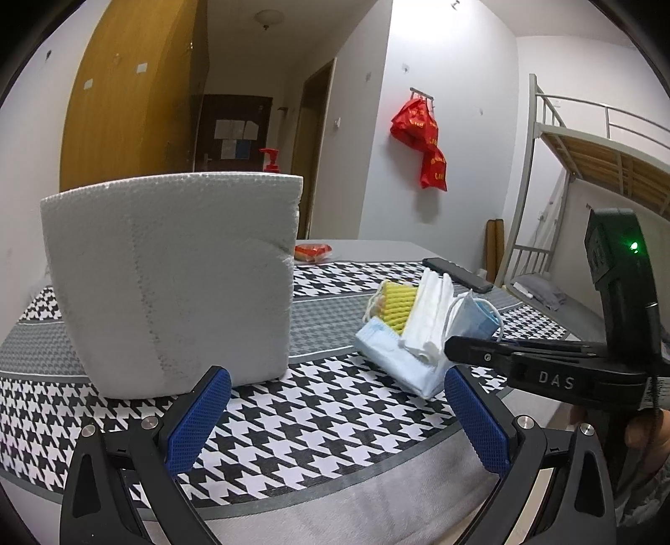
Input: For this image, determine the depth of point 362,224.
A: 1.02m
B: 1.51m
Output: B
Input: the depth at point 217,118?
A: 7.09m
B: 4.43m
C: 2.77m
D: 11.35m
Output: C
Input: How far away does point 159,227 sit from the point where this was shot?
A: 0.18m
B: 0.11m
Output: B
